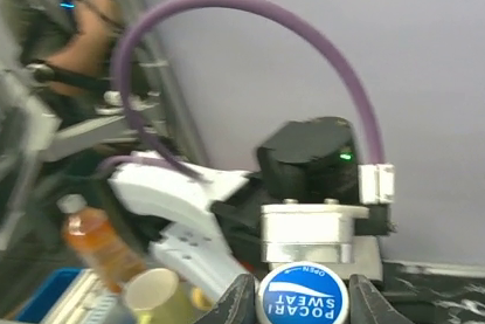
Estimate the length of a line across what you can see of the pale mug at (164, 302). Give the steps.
Real size ≈ 7.9 cm
Edges: (135, 316), (185, 293)
Apparent size = sqrt((185 - 135)^2 + (316 - 293)^2) = 55 px
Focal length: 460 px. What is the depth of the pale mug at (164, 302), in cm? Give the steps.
Distance = focal length * real size / apparent size = 460 * 7.9 / 55 = 66.1 cm
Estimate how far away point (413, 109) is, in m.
0.649
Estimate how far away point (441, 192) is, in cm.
72.9
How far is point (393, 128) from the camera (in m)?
0.676
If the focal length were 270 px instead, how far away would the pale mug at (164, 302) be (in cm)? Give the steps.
Distance = focal length * real size / apparent size = 270 * 7.9 / 55 = 38.8 cm
